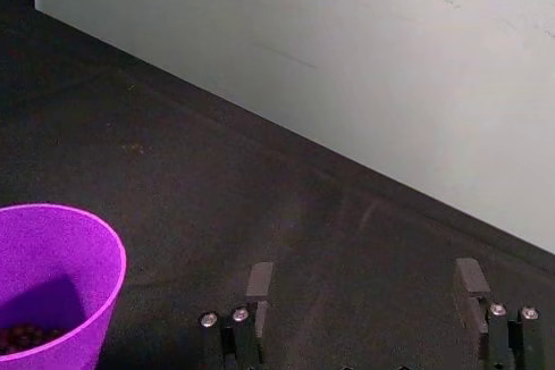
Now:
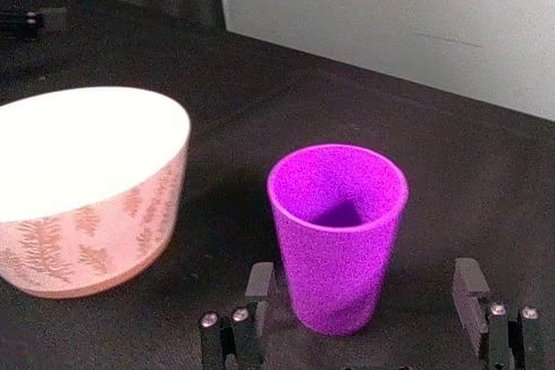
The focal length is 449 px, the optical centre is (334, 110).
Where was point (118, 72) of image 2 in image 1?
out of view
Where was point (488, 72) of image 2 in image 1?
[319, 94]
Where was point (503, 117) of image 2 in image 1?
[312, 153]
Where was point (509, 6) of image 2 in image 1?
[347, 33]
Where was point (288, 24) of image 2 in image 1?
[113, 3]
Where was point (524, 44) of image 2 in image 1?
[356, 74]
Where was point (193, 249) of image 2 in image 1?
out of view
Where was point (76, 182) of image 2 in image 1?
out of view
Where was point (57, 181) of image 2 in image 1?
out of view
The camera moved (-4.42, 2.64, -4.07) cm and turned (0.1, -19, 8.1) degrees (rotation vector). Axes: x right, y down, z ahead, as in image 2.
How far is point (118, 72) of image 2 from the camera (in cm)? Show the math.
Same point in image 1: out of view, so can't triangulate
Depth by eye ≈ 51.0 cm
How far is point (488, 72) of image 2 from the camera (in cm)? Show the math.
Same point in image 1: (319, 94)
Lens distortion: small
Corrected for the turn = (319, 94) rotated by (-0.1, 19, -8.1) degrees = (469, 86)
Shift in x = 469 − 488 = -19 px
Pixels from centre = 469 − 334 = 135 px
Depth = (focal length × move right − pixels from centre × move ahead) ÷ shift = (449 × (-4.42) − 135 × (-4.07)) ÷ (-19) = (-1984.58 − (-549.45)) ÷ (-19) = -1435.13 ÷ (-19) = 75.5 cm
